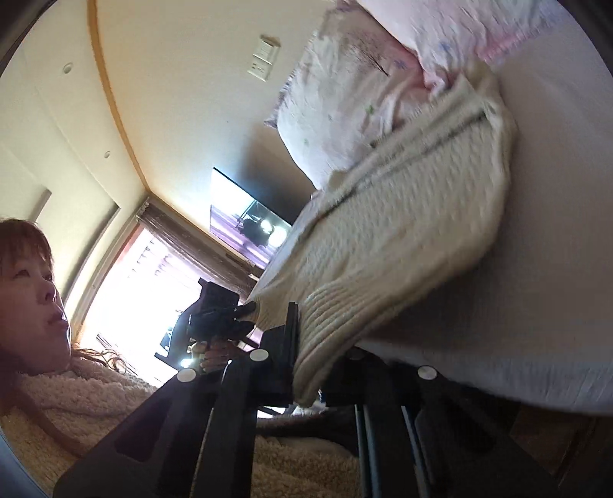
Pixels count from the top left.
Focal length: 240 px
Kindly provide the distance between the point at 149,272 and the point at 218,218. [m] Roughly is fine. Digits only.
2.6
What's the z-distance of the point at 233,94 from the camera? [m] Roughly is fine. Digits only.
0.8
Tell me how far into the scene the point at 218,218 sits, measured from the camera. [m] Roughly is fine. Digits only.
1.7
